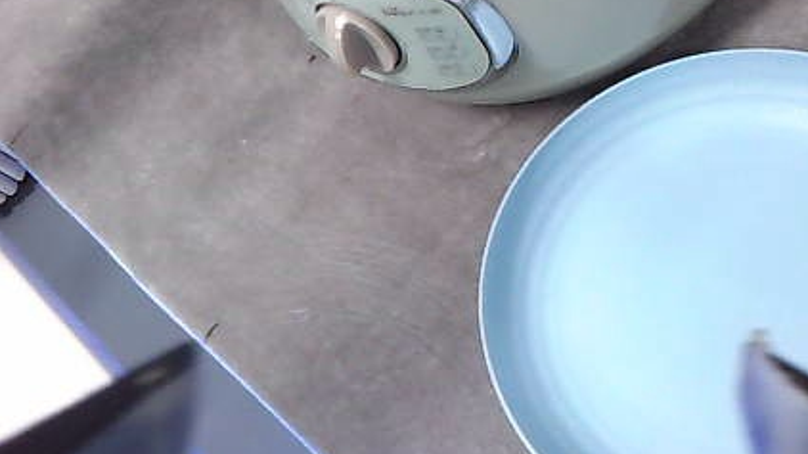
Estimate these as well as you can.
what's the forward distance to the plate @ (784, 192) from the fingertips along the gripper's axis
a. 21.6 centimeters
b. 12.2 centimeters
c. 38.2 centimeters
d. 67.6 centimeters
a
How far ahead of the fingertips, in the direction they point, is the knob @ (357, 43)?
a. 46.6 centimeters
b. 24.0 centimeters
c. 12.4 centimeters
b
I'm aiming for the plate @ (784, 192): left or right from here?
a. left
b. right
b
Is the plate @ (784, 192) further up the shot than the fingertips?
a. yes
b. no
a
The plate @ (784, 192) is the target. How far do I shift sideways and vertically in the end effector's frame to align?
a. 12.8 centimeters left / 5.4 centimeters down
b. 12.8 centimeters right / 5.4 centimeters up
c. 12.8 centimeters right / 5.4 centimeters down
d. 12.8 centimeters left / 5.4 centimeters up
c
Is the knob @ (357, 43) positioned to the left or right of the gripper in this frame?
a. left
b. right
a
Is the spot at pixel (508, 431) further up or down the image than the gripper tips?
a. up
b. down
b
